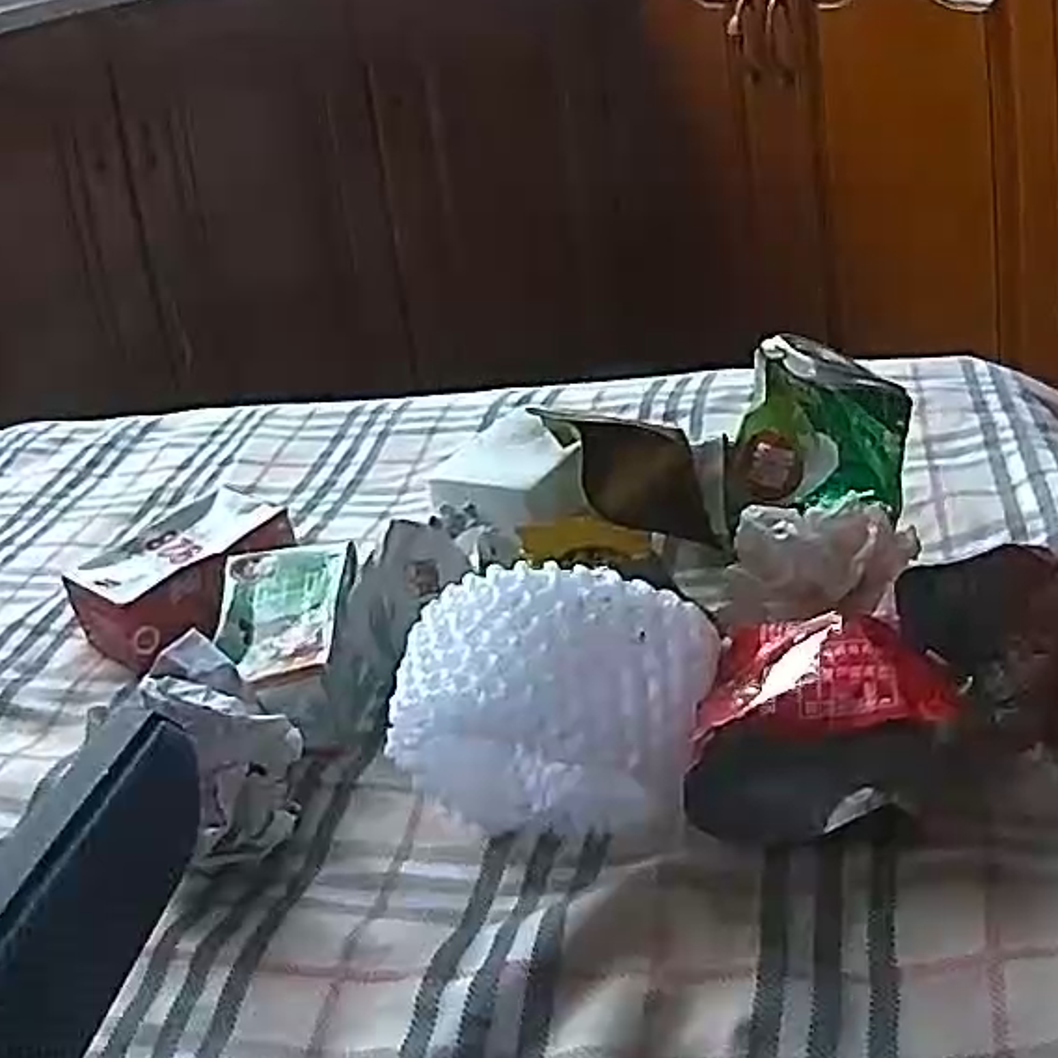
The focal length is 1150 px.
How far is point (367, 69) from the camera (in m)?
1.544
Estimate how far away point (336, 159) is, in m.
1.564
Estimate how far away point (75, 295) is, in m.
1.447
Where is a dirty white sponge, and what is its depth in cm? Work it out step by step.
Pixel: (546, 686)
Edges: (519, 827), (580, 568)
Apparent size = √((580 - 519)² + (827 - 568)²) = 266 px
Actual size ≈ 7.1 cm
Depth = focal length × actual size / apparent size = 1150 × 7.1 / 266 = 30.7 cm
